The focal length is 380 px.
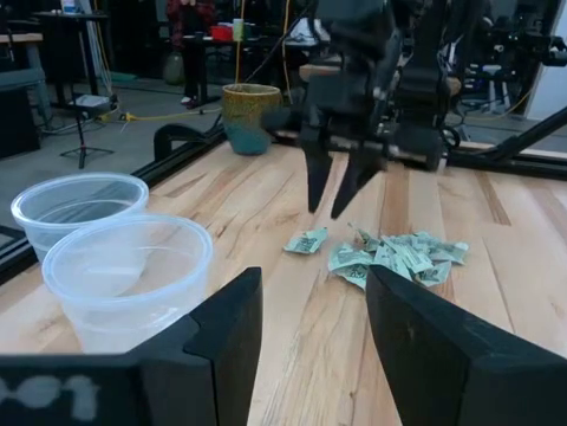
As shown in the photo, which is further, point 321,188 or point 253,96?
point 253,96

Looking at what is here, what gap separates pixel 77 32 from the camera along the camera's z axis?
3.48 meters

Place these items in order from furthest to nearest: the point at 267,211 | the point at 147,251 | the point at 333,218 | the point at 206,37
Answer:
the point at 206,37 > the point at 267,211 > the point at 333,218 > the point at 147,251

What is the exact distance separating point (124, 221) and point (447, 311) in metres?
0.26

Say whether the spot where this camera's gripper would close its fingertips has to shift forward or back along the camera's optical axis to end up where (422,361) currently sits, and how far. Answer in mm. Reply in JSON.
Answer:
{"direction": "back", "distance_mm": 37}

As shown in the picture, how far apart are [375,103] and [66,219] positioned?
30.7cm

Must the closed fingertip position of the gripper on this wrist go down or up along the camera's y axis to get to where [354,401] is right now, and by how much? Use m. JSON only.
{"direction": "down", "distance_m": 0.108}

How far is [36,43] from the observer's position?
3365 mm

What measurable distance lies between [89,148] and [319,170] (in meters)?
3.22

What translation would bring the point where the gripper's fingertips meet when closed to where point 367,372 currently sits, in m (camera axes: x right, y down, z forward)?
(0.052, 0.097, 0.171)

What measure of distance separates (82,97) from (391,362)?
398.4cm

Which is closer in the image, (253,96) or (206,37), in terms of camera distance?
(253,96)

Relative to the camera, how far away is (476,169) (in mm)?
684

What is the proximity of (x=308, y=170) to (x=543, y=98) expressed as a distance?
14.317ft

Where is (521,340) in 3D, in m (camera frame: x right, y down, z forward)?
(0.040, 0.021, 0.064)

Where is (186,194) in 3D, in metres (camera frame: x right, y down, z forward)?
(-0.138, -0.026, 0.541)

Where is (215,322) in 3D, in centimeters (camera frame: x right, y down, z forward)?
(-1.3, 2.0, 7.1)

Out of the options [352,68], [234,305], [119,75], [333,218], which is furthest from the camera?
[119,75]

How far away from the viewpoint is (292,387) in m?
0.27

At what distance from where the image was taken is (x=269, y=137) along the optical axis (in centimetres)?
70.8

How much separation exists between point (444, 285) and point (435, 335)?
342 millimetres

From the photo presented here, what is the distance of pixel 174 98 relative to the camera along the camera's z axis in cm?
441.9

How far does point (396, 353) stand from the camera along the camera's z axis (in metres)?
0.08

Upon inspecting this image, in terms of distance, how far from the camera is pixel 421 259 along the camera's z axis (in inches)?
15.36

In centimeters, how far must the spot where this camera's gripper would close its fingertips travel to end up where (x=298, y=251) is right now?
31.1

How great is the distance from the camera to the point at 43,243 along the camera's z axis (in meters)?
0.29

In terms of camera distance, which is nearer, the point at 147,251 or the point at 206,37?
the point at 147,251
